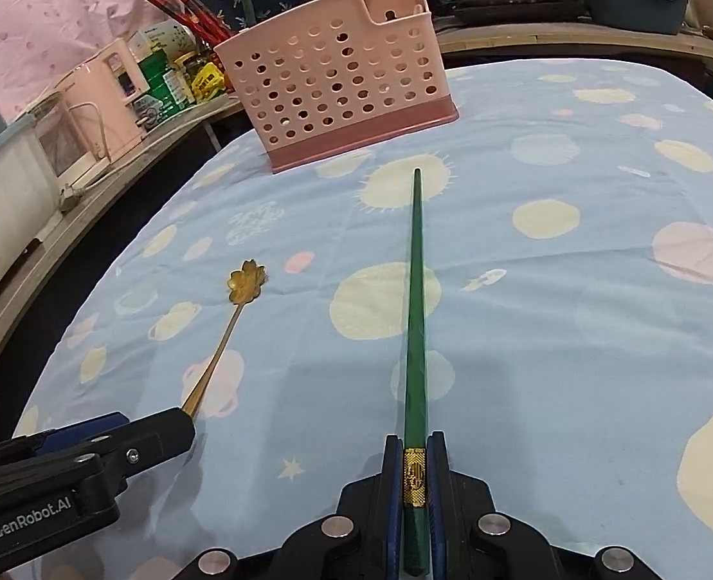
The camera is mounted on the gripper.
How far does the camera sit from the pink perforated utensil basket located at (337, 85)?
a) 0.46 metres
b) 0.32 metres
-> b) 0.32 metres
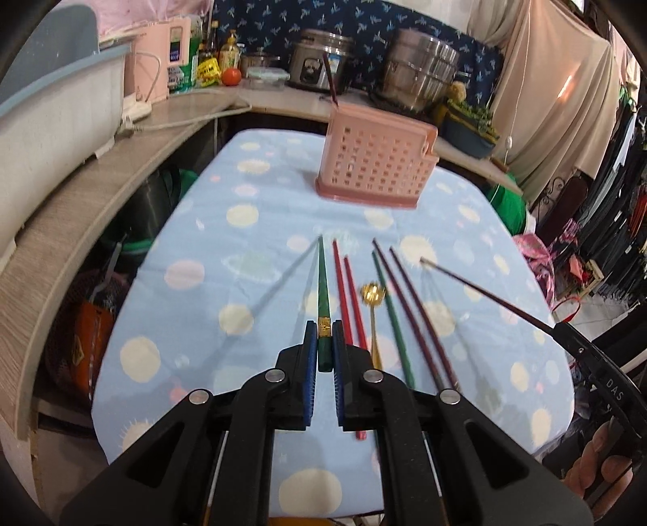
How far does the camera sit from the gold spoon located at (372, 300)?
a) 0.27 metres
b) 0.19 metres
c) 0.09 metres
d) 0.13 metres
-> a) 0.27 metres
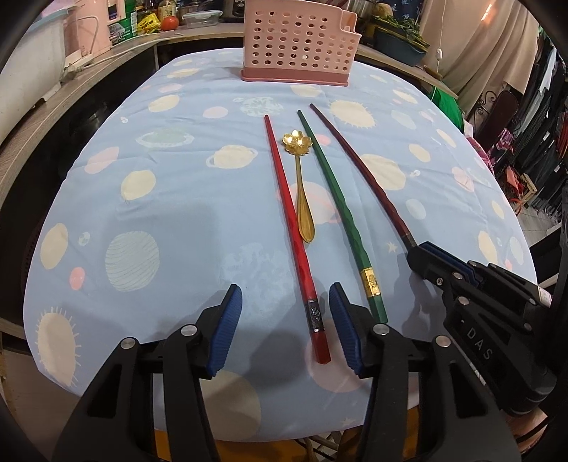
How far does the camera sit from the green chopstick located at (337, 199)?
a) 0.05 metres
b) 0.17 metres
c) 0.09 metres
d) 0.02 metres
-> b) 0.17 metres
